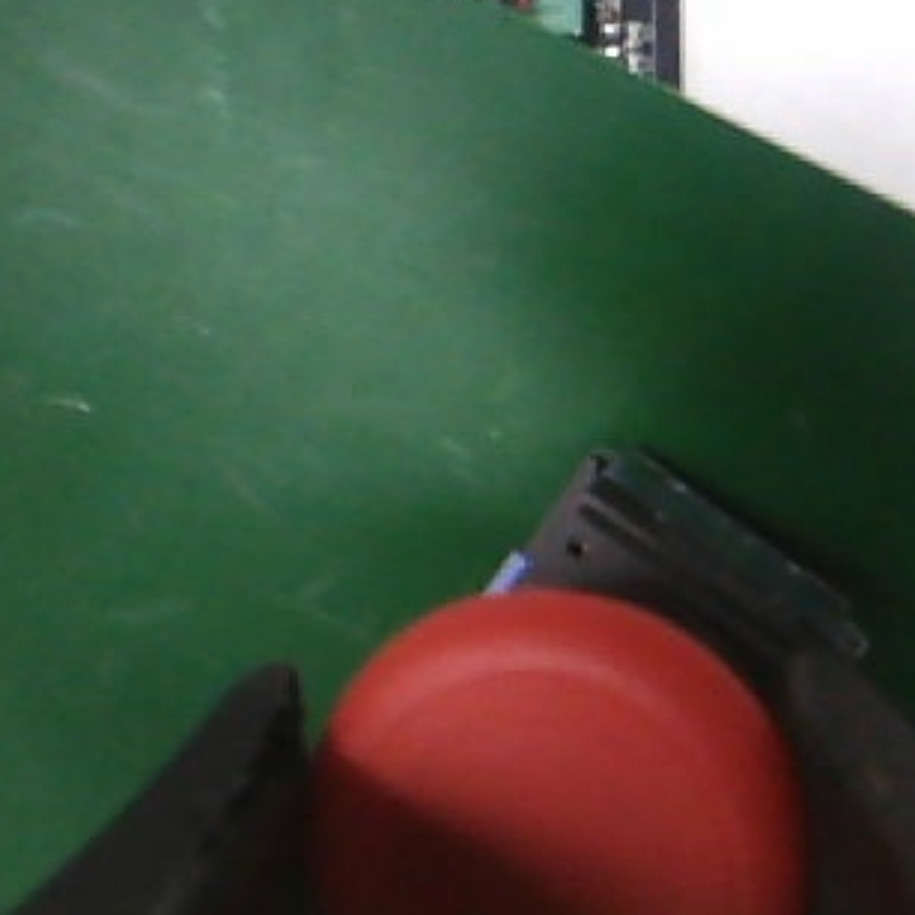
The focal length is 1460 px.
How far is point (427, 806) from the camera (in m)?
0.101
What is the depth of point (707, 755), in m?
0.099
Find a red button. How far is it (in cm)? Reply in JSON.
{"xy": [558, 803], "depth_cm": 10.0}
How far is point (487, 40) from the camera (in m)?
0.171
